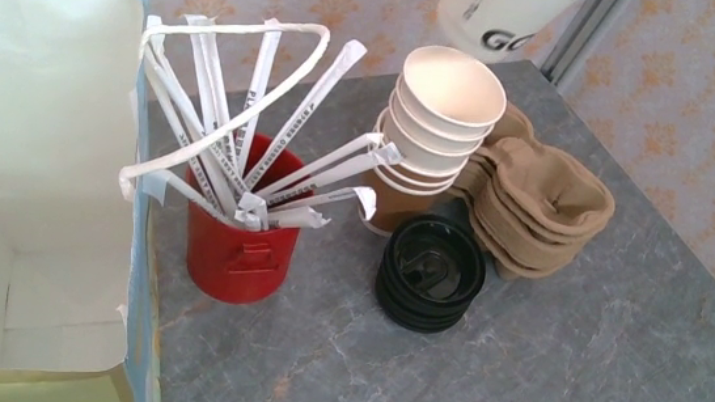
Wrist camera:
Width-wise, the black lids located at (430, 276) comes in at 8.8 cm.
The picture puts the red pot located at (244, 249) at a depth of 37.3 cm.
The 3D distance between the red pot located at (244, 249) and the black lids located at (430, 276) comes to 17.2 cm.
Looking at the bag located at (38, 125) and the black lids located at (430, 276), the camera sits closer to the bag.
